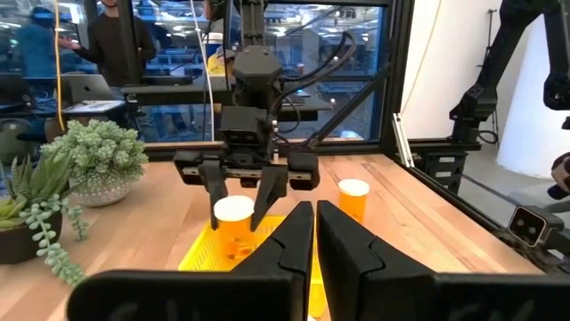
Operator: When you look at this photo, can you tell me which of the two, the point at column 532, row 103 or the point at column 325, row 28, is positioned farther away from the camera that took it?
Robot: Probably the point at column 325, row 28.
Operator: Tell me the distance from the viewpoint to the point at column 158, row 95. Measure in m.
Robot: Somewhere near 1.06 metres.
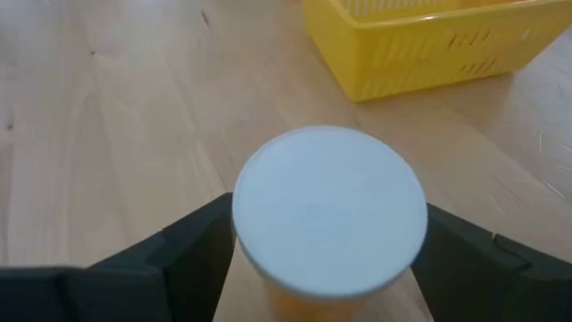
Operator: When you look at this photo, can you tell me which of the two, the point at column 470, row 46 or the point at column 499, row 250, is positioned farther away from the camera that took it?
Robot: Probably the point at column 470, row 46.
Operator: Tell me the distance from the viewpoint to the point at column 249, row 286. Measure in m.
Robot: Somewhere near 0.12 metres.
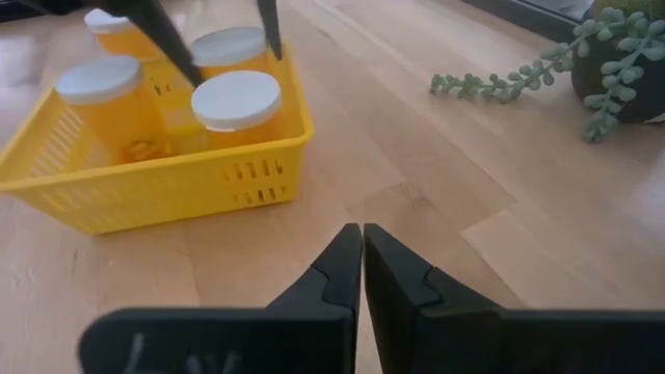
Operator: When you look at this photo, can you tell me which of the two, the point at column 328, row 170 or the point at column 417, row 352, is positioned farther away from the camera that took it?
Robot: Probably the point at column 328, row 170.
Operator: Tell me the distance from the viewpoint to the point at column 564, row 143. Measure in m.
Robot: Somewhere near 0.24 metres.
